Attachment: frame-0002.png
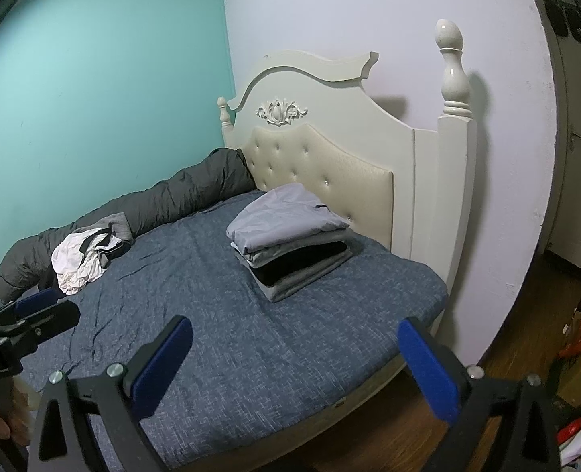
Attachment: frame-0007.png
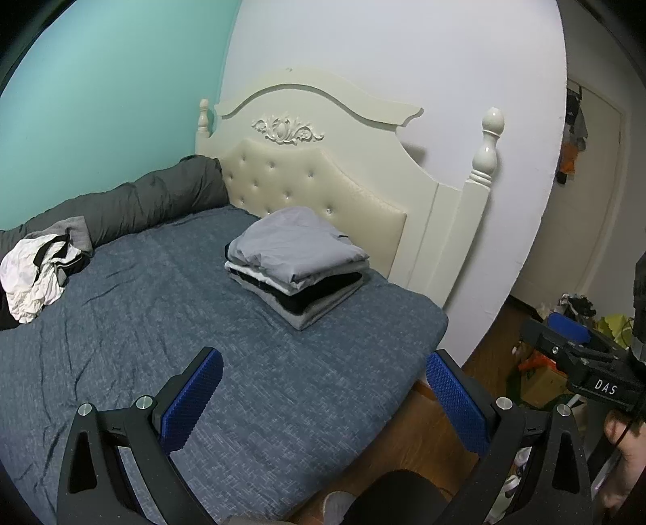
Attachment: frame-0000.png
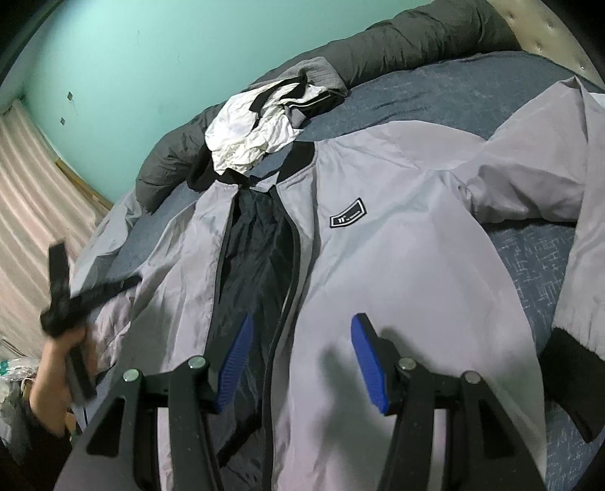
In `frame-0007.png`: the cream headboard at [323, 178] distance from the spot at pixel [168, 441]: 81 cm
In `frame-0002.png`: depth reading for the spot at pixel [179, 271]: 77 cm
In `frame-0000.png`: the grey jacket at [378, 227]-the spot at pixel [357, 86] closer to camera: the grey jacket at [378, 227]
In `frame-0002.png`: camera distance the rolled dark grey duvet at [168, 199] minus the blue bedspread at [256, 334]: 66 cm
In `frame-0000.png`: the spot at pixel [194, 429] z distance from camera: 4 cm
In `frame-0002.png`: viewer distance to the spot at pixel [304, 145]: 81 cm
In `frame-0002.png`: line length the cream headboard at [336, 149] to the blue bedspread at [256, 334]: 55 cm
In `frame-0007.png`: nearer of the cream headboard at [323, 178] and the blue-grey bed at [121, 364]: the blue-grey bed
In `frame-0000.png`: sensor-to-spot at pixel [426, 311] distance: 12 cm
